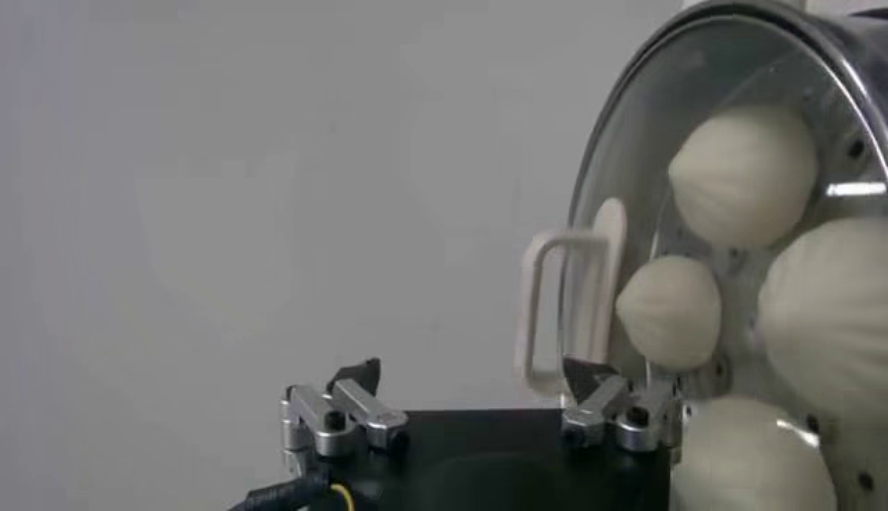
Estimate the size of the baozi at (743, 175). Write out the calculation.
Real size: about 7.4 cm
Endpoints: (743, 107), (743, 249)
Apparent size = 249 - 107 = 142 px
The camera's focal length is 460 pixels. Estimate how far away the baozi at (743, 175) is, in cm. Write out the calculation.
Distance = focal length * real size / apparent size = 460 * 7.4 / 142 = 24.0 cm
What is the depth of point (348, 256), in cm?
53.6
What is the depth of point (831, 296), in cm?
15.8
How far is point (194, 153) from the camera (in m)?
0.52
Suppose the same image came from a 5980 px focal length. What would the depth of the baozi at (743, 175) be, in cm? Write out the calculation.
Distance = focal length * real size / apparent size = 5980 * 7.4 / 142 = 311.6 cm
